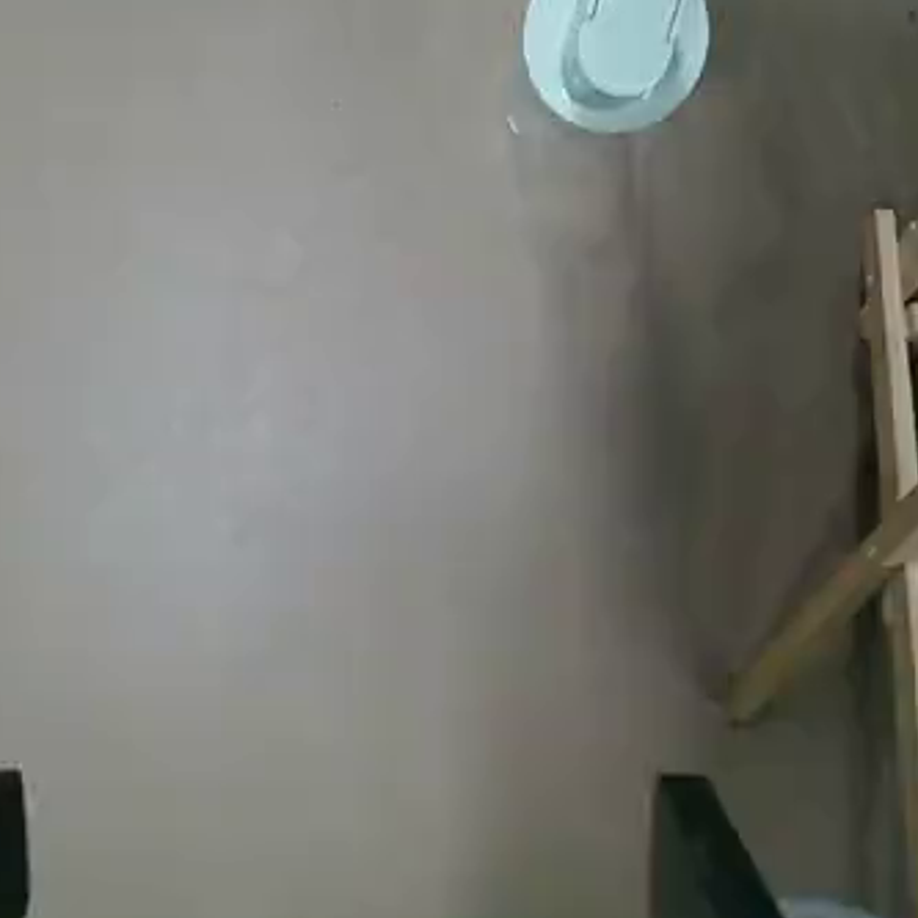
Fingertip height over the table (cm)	46.1
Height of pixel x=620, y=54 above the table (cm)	25.3
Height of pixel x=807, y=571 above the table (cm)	0.0
